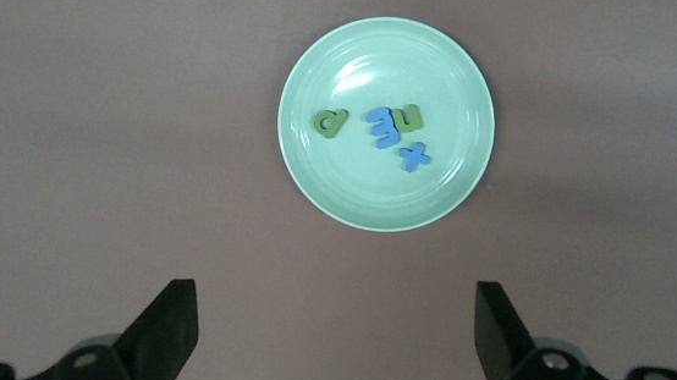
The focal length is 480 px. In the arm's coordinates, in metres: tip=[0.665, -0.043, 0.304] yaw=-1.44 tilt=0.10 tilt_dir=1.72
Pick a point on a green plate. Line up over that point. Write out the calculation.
Green plate: at (392, 62)
Going straight down, the gripper lands at: (386, 163)
Offset right in the image: about 0.008 m
Offset up in the image: about 0.098 m
Image right, in the arm's axes = (cos(yaw), sin(yaw)) = (cos(-1.44), sin(-1.44)) = (0.130, -0.991)
Image up, in the arm's axes = (-sin(yaw), cos(yaw)) = (0.991, 0.130)
Move = offset right * image right + offset up * image up = 0.008 * (0.130, -0.991) + 0.098 * (0.991, 0.130) = (0.098, 0.005) m
New position = tip + move = (0.665, -0.043) + (0.098, 0.005) = (0.763, -0.038) m
Length of the move = sqrt(0.098^2 + 0.005^2) = 0.098 m
Lined up before the move (within 0.02 m)? 0.098 >= 0.02, so no
